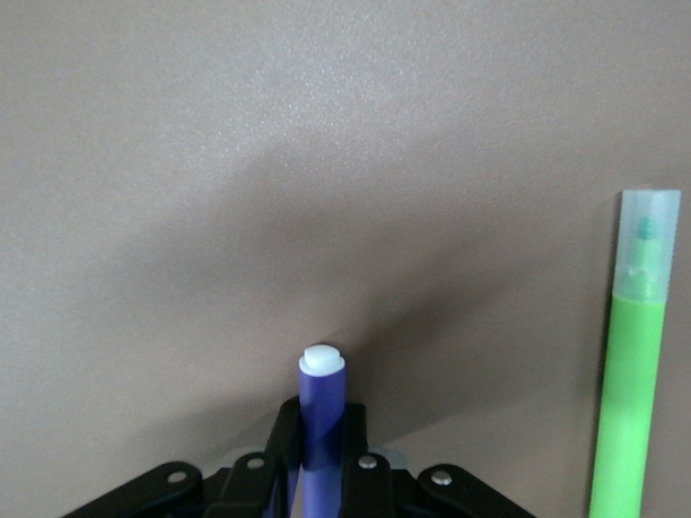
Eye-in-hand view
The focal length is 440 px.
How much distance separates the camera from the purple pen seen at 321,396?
Roughly 5.6 inches.

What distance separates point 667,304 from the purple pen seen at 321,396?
Roughly 4.9 inches.

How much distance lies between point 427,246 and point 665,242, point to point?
Roughly 3.0 inches.

